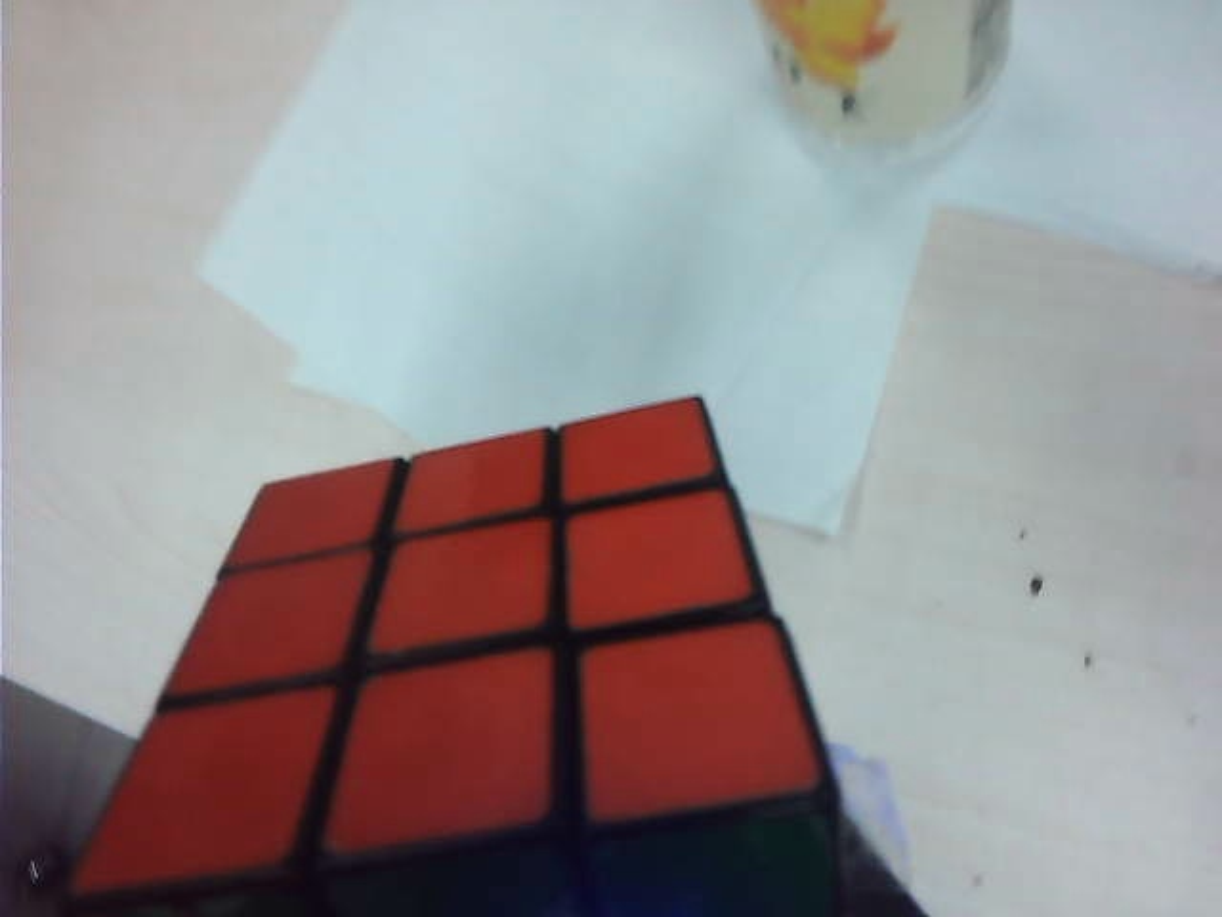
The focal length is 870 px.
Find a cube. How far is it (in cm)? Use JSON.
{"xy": [485, 679], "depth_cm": 7.5}
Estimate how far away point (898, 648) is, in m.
0.257
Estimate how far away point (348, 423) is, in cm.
32.3
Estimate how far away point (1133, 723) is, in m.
0.236
